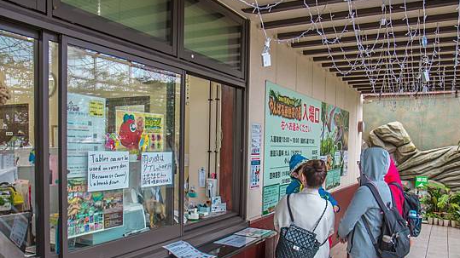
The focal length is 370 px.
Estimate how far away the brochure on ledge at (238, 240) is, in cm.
291.7
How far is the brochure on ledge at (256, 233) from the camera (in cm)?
322.7
